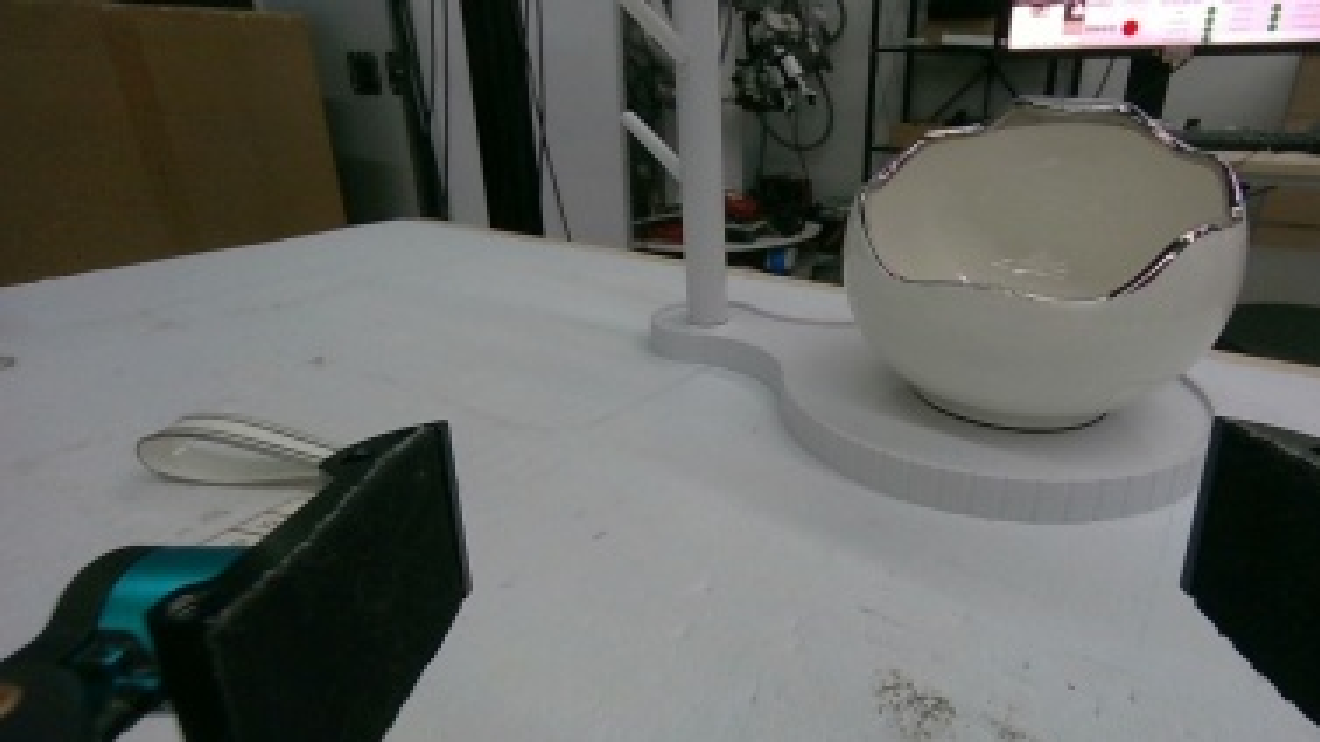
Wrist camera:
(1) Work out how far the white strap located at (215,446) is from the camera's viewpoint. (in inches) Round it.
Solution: 11 inches
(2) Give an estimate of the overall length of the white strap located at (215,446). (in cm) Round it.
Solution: 7 centimetres
